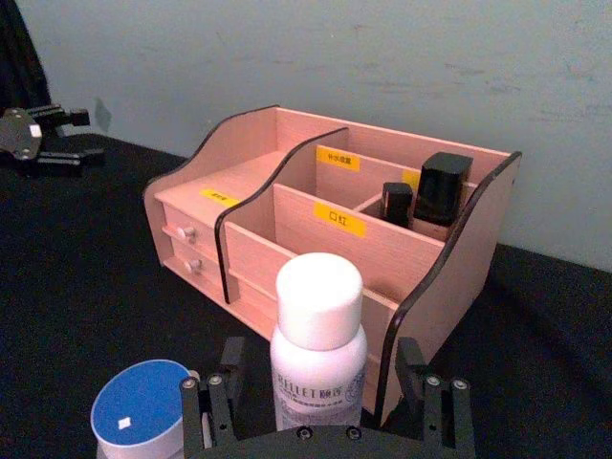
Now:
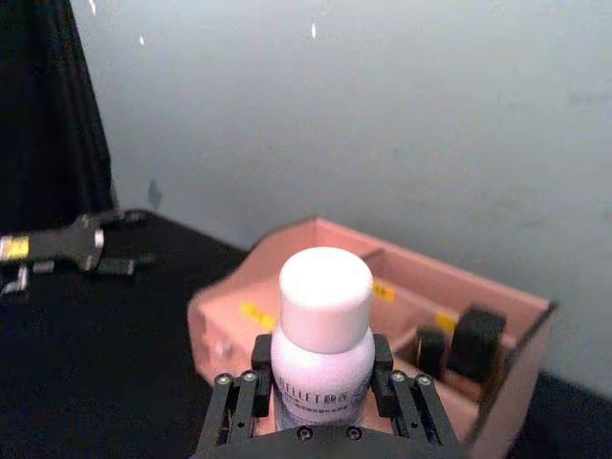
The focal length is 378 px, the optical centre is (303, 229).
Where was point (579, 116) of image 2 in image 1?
out of view
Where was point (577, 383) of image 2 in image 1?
[533, 250]
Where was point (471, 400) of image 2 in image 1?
[438, 239]
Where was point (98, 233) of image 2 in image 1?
[35, 126]
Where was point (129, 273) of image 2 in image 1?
[75, 163]
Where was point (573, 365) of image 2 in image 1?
[530, 233]
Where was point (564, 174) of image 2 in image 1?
[530, 29]
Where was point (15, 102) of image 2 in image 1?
out of view
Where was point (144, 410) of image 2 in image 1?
[109, 302]
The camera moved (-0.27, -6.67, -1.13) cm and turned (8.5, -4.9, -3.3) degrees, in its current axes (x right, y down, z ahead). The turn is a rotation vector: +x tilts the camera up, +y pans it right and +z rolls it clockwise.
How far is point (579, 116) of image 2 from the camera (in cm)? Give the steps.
Same point in image 1: out of view, so can't triangulate
Estimated depth ≈ 33.3 cm
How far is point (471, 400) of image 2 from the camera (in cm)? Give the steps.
Same point in image 1: (438, 239)
Lens distortion: small
With the camera's turn undone = (438, 239) rotated by (-8.5, 4.9, 3.3) degrees = (476, 306)
Parallax in y = 306 - 400 = -94 px
Pixels from centre = 306 - 229 = 77 px
Depth = (focal length * move down - pixels from centre * move ahead) / parallax = (378 * (-6.67) - 77 * (-1.13)) / (-94) = (-2521.26 - (-87.01)) / (-94) = -2434.25 / (-94) = 25.9 cm
